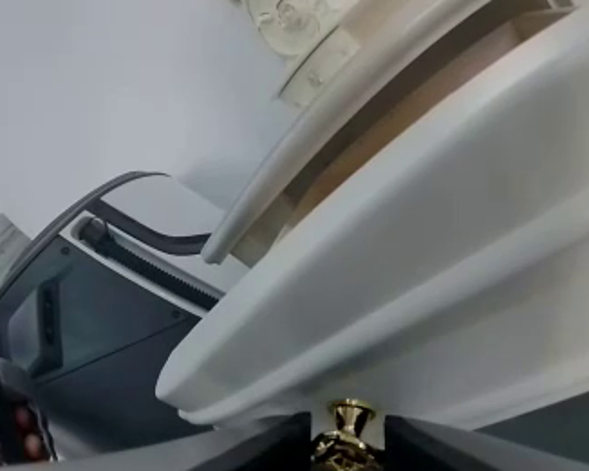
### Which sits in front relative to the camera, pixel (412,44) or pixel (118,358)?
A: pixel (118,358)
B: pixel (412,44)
B

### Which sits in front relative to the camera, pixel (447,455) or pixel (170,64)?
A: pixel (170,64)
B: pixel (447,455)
B

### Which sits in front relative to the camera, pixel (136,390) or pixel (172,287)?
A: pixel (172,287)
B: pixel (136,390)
B

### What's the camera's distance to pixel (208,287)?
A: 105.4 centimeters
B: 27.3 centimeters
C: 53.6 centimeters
C

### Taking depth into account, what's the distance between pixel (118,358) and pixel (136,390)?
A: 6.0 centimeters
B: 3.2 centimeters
A

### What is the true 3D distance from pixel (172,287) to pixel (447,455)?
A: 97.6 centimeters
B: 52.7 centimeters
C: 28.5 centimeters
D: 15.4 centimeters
B

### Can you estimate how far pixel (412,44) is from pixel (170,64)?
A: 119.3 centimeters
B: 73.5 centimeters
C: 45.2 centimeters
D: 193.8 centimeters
B

